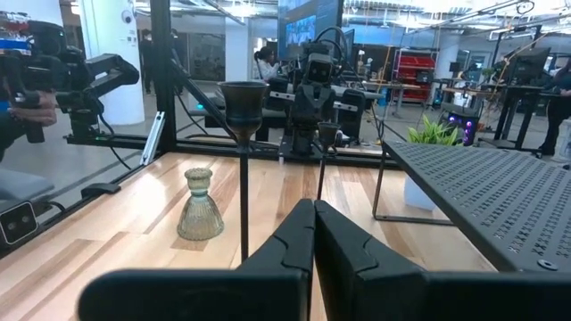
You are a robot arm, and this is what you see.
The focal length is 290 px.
The black holder near (243,101) — how far ahead of the fingertips along the approach axis?
(a) 9 cm
(b) 39 cm
(c) 18 cm
(d) 84 cm
(a) 9 cm
Could you tell me the side and height adjustment to line the gripper up with the black holder near (243,101)?
(a) left 4 cm, up 3 cm
(b) left 4 cm, down 3 cm
(c) right 4 cm, up 3 cm
(d) right 4 cm, down 3 cm
(a) left 4 cm, up 3 cm
